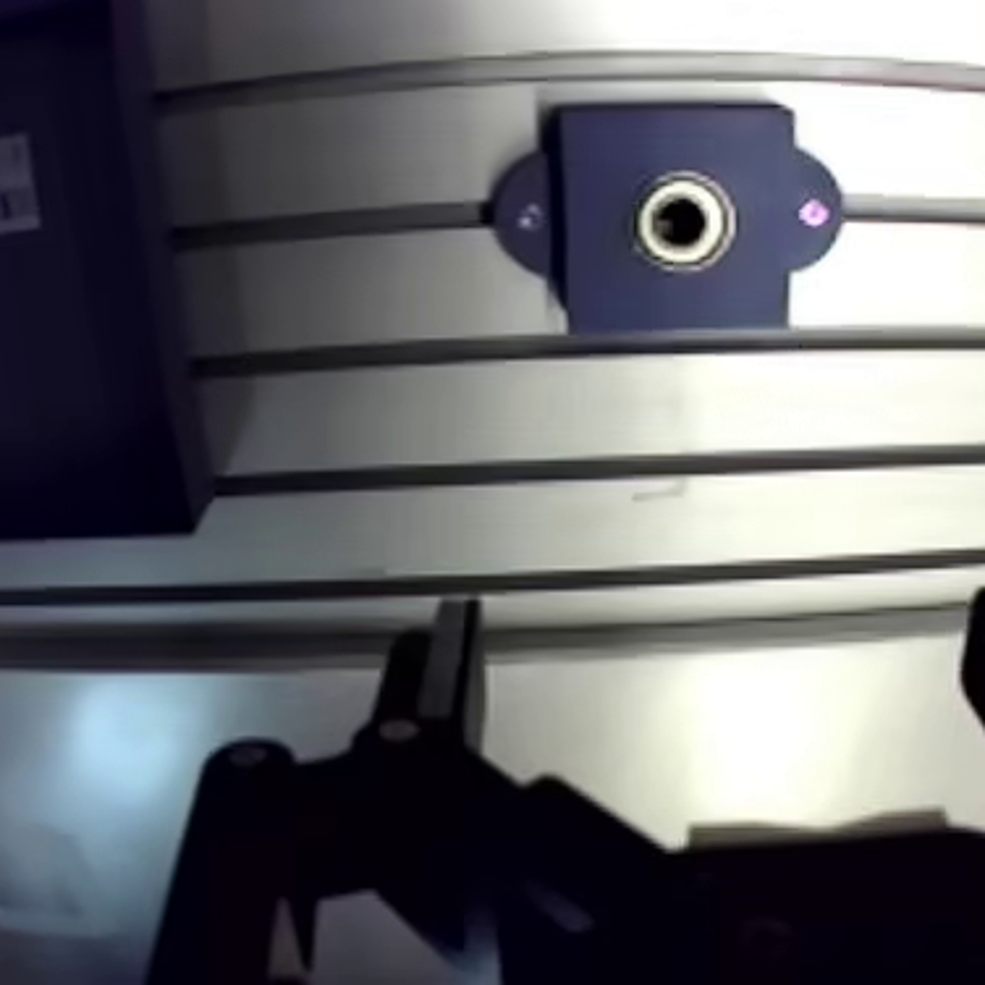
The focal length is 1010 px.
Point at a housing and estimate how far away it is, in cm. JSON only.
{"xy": [595, 221], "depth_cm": 31.2}
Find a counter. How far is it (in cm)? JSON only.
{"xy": [758, 420], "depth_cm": 37.4}
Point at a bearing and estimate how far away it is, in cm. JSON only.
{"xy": [685, 218], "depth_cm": 31.5}
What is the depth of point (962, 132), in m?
0.320
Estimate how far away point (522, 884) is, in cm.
9.4
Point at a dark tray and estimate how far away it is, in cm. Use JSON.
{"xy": [37, 394], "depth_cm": 35.2}
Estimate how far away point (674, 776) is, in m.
0.451
